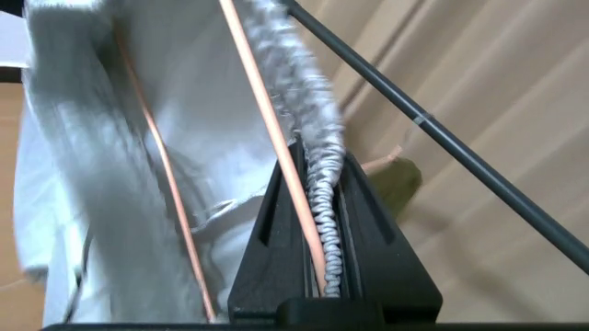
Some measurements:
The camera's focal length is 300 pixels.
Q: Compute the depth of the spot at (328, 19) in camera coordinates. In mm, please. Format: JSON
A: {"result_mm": 656}
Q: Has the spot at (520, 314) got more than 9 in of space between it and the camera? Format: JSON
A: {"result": true}
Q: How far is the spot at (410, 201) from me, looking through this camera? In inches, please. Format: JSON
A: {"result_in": 25.7}
